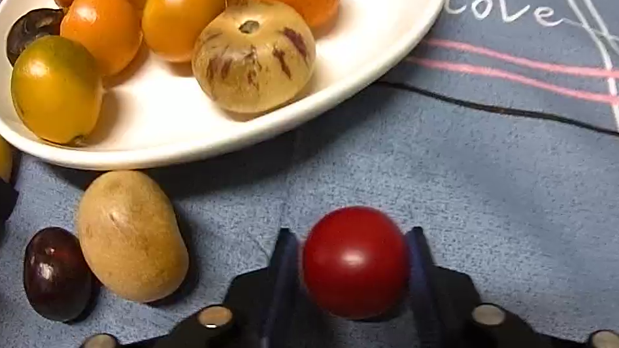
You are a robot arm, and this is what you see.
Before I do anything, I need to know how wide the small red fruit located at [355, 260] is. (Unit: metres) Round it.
about 0.03 metres

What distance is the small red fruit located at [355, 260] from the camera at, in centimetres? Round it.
about 10 centimetres

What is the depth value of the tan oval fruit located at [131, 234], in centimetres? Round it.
about 9 centimetres

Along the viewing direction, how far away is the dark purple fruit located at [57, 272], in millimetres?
about 94 millimetres

